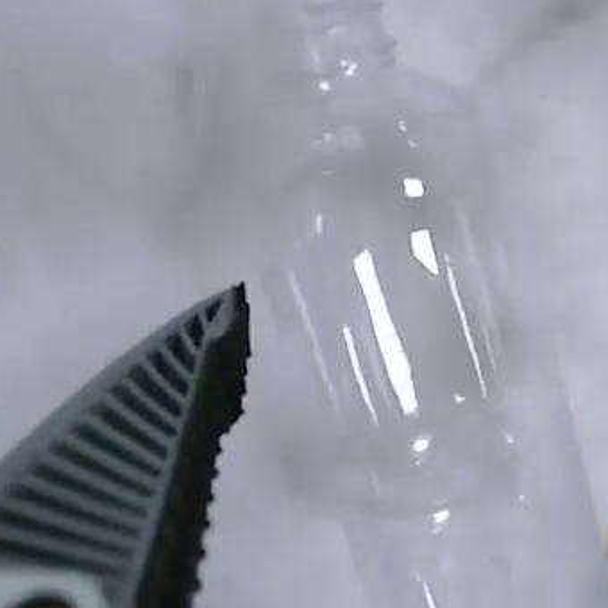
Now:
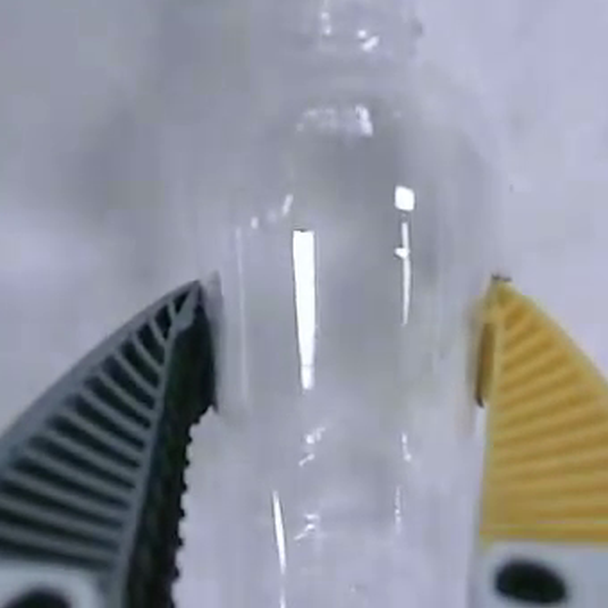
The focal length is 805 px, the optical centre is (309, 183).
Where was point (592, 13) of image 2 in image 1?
out of view
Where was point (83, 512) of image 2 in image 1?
on the gripper
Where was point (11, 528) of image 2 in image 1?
on the gripper
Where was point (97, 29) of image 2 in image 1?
out of view
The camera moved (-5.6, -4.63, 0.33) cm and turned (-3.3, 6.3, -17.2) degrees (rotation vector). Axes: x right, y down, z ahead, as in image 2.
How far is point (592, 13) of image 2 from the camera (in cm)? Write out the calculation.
Match in image 1: out of view, so can't triangulate
Depth by eye ≈ 12.5 cm
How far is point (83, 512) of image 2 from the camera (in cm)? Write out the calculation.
Match in image 1: it moves with the camera, so can't triangulate
Depth by eye ≈ 8.2 cm
